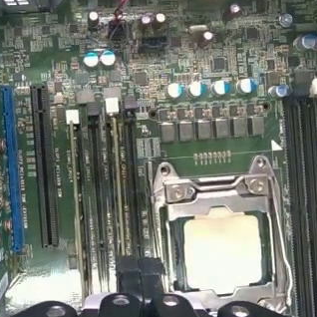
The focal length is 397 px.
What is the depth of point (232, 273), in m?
0.221
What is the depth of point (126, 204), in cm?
22.4
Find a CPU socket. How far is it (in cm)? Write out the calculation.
Pixel: (223, 247)
Opposite edges: (158, 242), (282, 233)
Apparent size = √((282 - 158)² + (242 - 233)²) = 124 px
Actual size ≈ 7.3 cm
Depth = focal length · actual size / apparent size = 397 · 7.3 / 124 = 23.4 cm
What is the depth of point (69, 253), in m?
0.224
